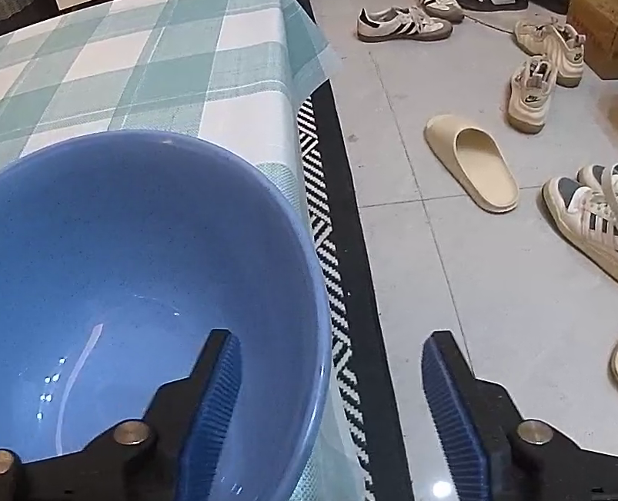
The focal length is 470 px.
Seen from the camera, pixel (x=71, y=281) lies at a depth of 21.2 cm.
The estimated depth of pixel (x=574, y=376) from the camera is 70.2 cm.
The image puts pixel (x=105, y=179) at a depth of 20.2 cm.
Seen from the camera, pixel (x=405, y=451) lies at a depth of 66.3 cm.
When pixel (x=460, y=167) and pixel (x=491, y=423) are compared by distance to the camera, the closer is pixel (x=491, y=423).
The distance from pixel (x=491, y=423) to pixel (x=71, y=281) is 20.1 cm.
Pixel (x=373, y=237) has a depth from the camera of 92.0 cm.
The vector from pixel (x=574, y=376) to pixel (x=460, y=167) has a length of 50.3 cm.
